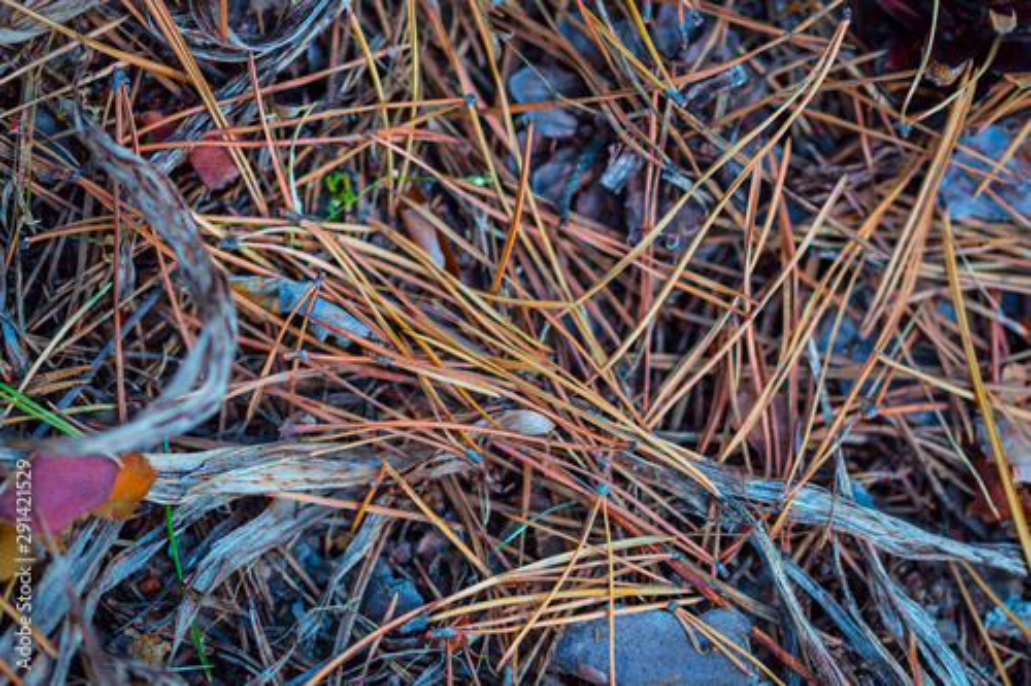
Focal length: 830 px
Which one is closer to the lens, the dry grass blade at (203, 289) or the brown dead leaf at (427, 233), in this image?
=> The dry grass blade
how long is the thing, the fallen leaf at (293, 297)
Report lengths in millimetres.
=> 33 millimetres
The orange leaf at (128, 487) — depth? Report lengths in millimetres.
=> 160 millimetres
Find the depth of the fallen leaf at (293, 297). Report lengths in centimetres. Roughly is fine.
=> 18 centimetres
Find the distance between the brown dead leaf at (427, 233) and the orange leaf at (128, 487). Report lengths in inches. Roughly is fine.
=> 3 inches
